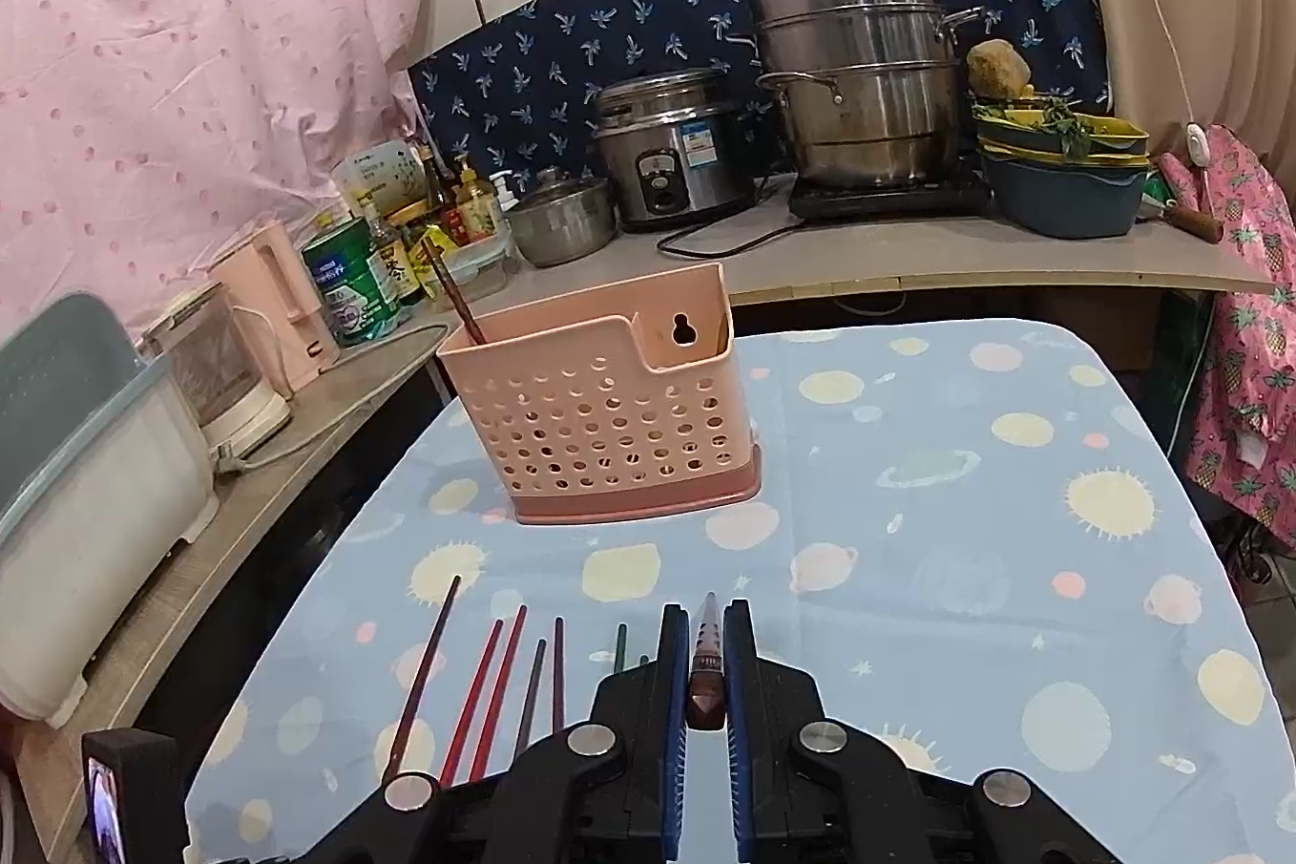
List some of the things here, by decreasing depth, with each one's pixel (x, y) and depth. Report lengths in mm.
- stainless steel pot: [565, 219]; 863 mm
- green can: [357, 290]; 813 mm
- silver rice cooker: [667, 143]; 801 mm
- stainless steel pot: [893, 123]; 638 mm
- blue plastic basin: [1058, 201]; 552 mm
- pink plastic utensil holder: [625, 400]; 353 mm

